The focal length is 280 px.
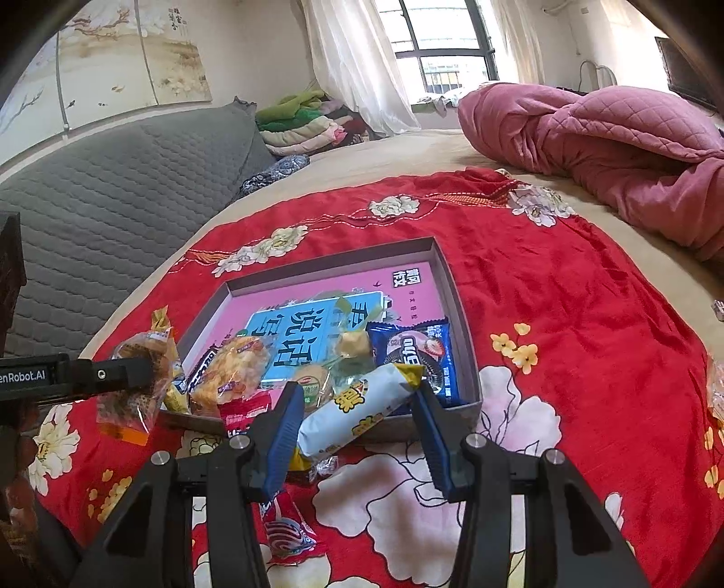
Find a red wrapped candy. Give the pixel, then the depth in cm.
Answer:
(285, 529), 12.1 cm

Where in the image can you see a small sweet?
(326, 466)

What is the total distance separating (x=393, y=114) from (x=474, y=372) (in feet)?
8.84

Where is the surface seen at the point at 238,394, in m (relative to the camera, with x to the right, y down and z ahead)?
(-0.101, 0.066, 0.213)

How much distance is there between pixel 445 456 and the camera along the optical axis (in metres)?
0.07

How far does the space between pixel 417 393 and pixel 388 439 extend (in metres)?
0.08

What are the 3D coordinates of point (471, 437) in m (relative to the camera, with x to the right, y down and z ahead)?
(0.036, 0.039, 0.078)

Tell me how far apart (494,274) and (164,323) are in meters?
0.33

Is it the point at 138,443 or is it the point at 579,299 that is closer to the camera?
the point at 138,443

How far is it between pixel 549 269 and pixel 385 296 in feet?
0.63

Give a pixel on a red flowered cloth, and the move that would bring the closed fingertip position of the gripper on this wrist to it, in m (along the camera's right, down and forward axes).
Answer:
[566, 294], offset (0.211, -0.059, 0.096)

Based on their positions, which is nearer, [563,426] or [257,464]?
[257,464]

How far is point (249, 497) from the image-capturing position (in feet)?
0.21

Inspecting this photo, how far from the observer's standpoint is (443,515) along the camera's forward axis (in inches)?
4.79

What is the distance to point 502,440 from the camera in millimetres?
146

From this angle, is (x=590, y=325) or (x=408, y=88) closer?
(x=590, y=325)

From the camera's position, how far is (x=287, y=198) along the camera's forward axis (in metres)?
0.80

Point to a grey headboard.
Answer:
[113,204]

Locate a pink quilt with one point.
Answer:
[611, 149]

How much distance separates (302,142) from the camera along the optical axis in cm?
157.8

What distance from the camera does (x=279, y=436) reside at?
8.3cm

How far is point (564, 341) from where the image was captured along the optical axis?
192mm
